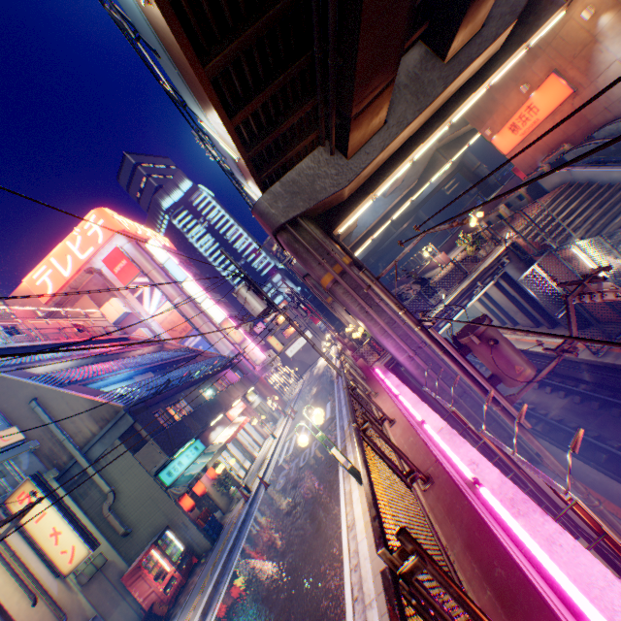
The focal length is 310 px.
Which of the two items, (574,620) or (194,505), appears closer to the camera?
(574,620)

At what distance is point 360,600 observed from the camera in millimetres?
5324

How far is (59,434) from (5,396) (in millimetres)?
3451

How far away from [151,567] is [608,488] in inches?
644

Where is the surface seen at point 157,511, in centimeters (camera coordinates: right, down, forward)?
(-701, 923, 1423)

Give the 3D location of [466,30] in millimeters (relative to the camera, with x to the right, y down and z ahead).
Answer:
(5839, -10495, 11641)

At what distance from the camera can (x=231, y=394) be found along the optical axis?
80.1 feet

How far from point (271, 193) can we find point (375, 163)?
182 inches

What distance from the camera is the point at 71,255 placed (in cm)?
3741

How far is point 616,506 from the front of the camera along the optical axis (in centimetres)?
904

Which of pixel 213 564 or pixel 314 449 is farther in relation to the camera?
pixel 314 449

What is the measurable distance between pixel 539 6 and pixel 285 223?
14.9 meters

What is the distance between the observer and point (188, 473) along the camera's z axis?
15523 mm

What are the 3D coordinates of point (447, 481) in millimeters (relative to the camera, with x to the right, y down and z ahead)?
(1800, 2245, 4070)

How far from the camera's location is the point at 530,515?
3.74 m

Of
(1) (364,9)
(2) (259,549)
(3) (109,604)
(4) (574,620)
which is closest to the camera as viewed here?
(4) (574,620)

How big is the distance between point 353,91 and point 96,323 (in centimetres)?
3204

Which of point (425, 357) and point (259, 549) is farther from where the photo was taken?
point (425, 357)

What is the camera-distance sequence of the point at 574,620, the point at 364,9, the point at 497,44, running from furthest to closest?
1. the point at 497,44
2. the point at 364,9
3. the point at 574,620

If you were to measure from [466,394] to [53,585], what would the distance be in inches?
633

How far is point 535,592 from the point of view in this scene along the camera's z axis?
238 cm

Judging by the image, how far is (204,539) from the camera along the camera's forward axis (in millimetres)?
14055

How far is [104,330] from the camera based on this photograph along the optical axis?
3075 centimetres
